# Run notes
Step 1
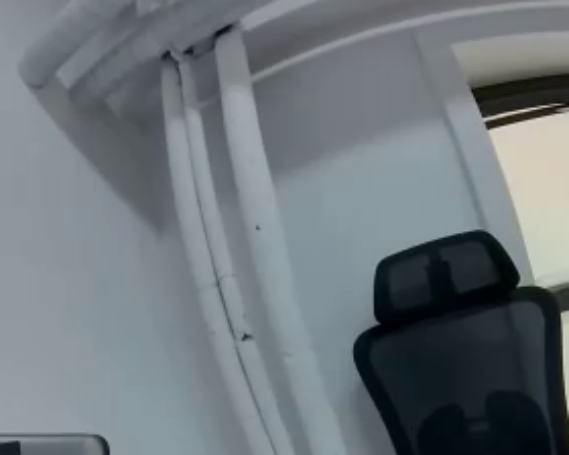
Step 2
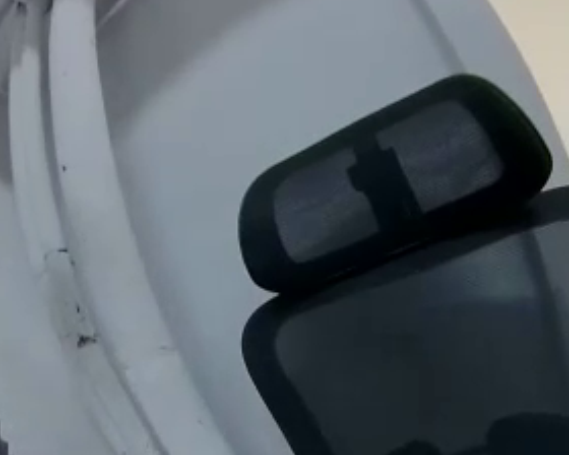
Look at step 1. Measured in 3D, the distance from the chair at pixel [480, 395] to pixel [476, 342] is 13.1 centimetres.
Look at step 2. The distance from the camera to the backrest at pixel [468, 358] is 27.0 centimetres.
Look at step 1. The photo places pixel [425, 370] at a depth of 61.6 centimetres.
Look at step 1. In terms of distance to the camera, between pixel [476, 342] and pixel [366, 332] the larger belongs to pixel [366, 332].
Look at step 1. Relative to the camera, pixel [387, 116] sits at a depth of 94.9 centimetres.
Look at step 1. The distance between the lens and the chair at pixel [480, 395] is 52.7 centimetres.
